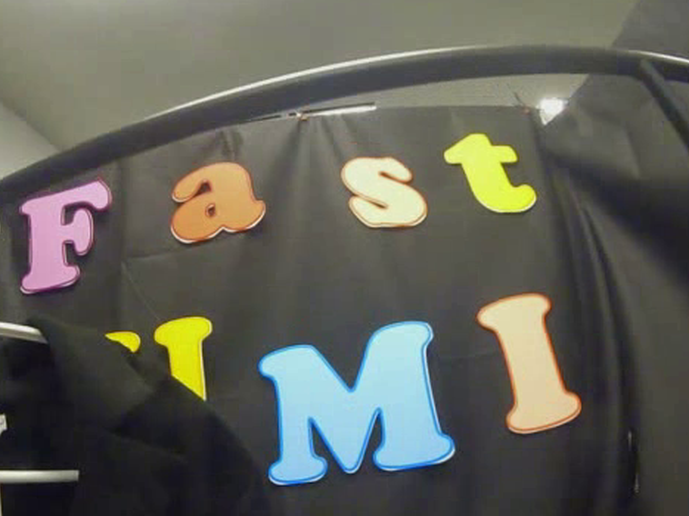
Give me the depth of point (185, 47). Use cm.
232.1 cm.

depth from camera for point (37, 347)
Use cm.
22.3 cm.

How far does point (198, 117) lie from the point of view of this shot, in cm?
20.9 cm.

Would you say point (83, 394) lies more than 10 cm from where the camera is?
Yep.

